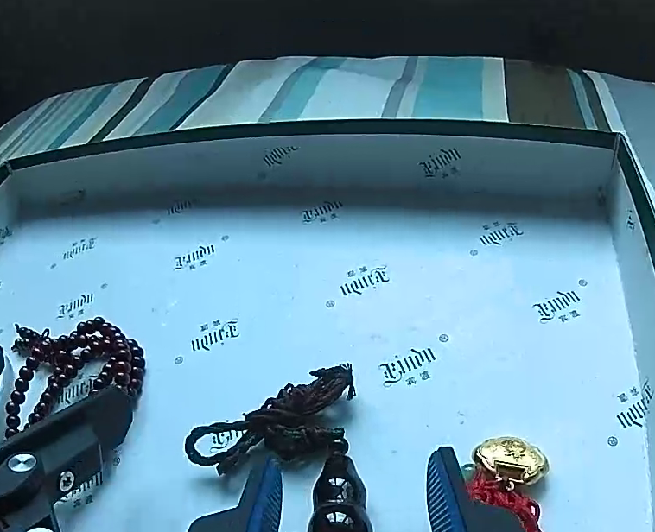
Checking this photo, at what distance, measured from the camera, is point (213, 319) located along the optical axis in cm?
19.9

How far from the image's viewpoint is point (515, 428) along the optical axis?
0.146 m

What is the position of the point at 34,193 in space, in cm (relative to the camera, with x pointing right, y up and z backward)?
(-17.7, 4.9, -28.4)

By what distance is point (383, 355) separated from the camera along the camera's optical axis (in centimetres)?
17.4

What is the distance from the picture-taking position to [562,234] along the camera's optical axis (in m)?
0.202

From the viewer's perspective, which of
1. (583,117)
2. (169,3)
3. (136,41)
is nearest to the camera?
(583,117)

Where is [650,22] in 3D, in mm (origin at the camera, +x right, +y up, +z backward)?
(372, 305, -496)

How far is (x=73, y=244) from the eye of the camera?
0.254m

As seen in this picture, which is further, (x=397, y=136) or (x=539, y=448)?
(x=397, y=136)

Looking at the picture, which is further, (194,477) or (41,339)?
(41,339)

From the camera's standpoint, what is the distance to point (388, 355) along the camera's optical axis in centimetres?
17.4

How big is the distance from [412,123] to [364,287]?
0.075 m

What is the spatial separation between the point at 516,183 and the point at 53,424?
19.6 cm

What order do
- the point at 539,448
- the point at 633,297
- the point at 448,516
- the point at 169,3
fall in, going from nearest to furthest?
the point at 448,516
the point at 539,448
the point at 633,297
the point at 169,3

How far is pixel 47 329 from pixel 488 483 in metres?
0.190

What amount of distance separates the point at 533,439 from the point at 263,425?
0.081 metres

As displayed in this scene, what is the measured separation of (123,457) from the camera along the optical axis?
160mm

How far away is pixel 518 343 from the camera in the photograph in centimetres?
16.8

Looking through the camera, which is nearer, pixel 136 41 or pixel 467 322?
pixel 467 322

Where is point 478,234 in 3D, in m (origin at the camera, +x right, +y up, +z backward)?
(0.061, 0.014, -0.209)

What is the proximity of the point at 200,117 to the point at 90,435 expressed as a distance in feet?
0.881

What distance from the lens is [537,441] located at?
142mm

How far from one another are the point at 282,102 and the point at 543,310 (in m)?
0.222
